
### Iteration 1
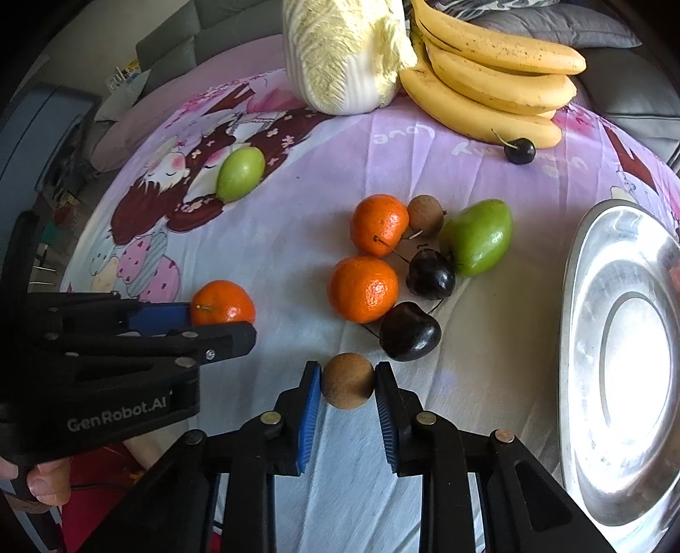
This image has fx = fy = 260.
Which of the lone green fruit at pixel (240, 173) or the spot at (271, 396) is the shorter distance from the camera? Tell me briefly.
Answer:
That would be the spot at (271, 396).
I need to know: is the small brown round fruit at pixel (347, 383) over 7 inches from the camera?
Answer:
No
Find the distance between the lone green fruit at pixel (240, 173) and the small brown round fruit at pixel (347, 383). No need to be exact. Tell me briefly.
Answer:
7 inches
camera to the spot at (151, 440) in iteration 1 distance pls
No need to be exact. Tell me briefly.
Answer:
Estimated at 5 inches.

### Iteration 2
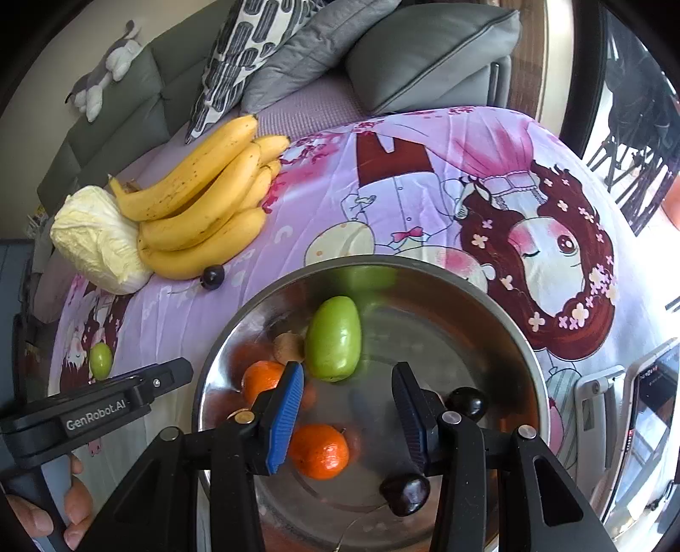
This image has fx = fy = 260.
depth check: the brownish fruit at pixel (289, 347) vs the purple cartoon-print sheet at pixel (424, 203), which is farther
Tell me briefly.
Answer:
The purple cartoon-print sheet is the farther one.
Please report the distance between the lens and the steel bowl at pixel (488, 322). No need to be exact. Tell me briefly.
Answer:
5 inches, roughly.
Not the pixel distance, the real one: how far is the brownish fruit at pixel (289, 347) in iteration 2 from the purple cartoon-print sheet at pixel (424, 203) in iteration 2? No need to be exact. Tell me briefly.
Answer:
My estimate is 6 inches.

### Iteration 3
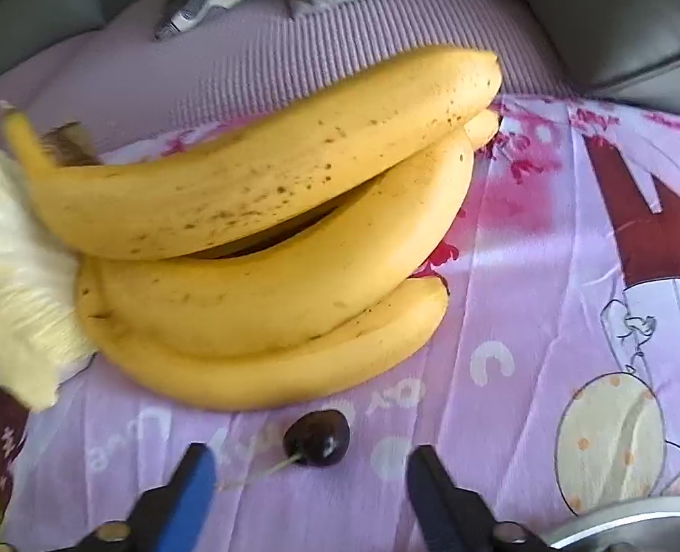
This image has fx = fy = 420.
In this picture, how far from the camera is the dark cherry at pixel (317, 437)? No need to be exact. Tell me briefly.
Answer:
About 6 inches.
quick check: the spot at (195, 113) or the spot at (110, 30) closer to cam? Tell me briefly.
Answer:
The spot at (195, 113) is closer.
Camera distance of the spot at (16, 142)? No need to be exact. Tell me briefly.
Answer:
I'd estimate 5 inches.
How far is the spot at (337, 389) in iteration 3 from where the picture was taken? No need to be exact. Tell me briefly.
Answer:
It's roughly 7 inches from the lens.
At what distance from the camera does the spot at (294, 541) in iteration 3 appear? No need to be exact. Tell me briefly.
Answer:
It's about 6 inches away.
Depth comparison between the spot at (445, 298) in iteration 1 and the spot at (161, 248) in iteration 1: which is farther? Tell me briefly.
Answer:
The spot at (161, 248) in iteration 1 sits farther back.
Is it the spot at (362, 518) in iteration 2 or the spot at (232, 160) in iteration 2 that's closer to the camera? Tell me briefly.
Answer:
The spot at (362, 518) in iteration 2 is nearer the lens.
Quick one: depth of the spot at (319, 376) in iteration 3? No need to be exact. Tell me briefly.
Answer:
Its depth is about 7 inches.
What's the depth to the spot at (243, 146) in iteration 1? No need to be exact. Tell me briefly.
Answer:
The camera is 9 inches from the spot at (243, 146) in iteration 1.
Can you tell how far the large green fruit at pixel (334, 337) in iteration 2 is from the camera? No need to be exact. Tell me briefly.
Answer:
Around 6 inches.
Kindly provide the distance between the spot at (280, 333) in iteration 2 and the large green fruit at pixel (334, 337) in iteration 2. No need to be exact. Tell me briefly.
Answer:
Around 2 inches, point to point.
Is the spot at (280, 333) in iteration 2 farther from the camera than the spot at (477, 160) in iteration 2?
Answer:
No
